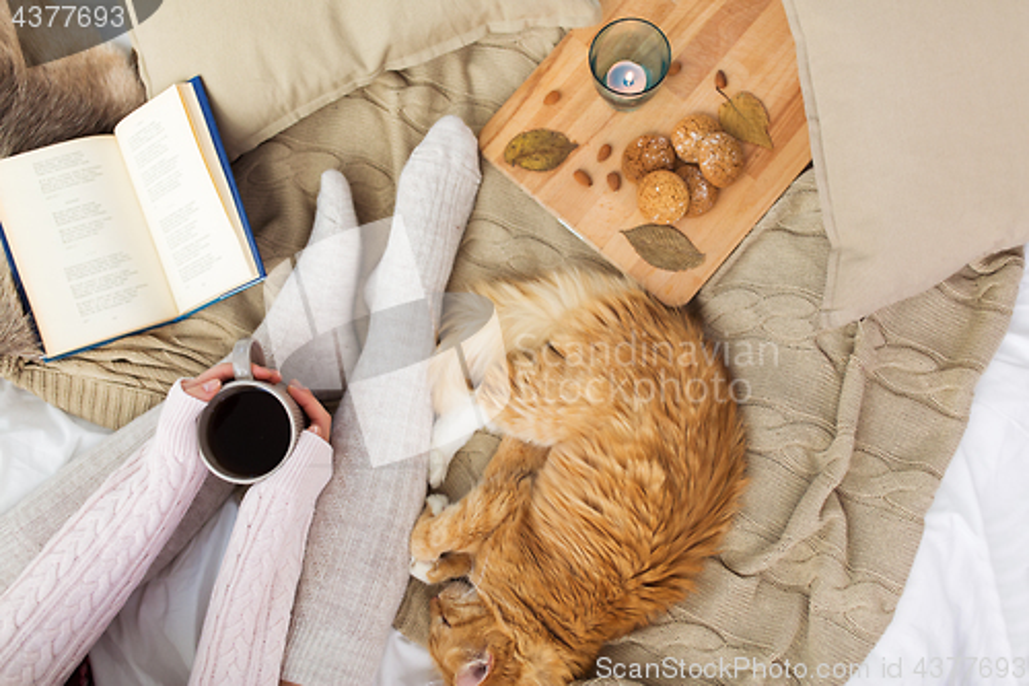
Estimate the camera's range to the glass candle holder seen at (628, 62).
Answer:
~65.9 cm
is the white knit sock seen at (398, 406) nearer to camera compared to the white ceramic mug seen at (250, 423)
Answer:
no
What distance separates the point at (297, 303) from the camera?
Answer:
~67.9 cm
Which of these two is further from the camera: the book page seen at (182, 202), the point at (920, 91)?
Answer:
the book page seen at (182, 202)
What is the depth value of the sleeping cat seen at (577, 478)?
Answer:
~60.1 cm
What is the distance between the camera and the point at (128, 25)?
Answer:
~62.7 cm
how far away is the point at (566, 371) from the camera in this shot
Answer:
~61.0 cm
